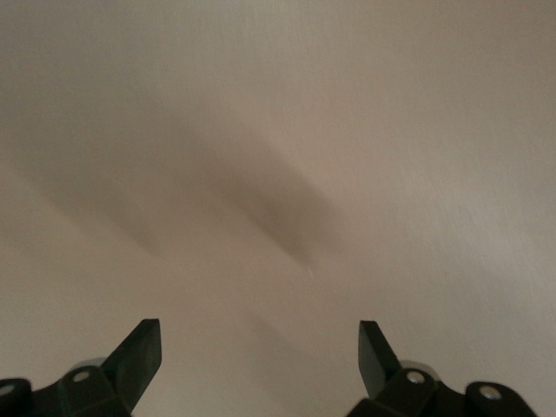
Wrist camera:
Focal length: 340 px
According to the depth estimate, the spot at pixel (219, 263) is 0.219 m from the camera.
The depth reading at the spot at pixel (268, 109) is 0.191 m.
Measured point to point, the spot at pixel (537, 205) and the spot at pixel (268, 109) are 0.161 m apart.
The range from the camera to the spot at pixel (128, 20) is 0.187 m.
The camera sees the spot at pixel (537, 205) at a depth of 0.188 m.
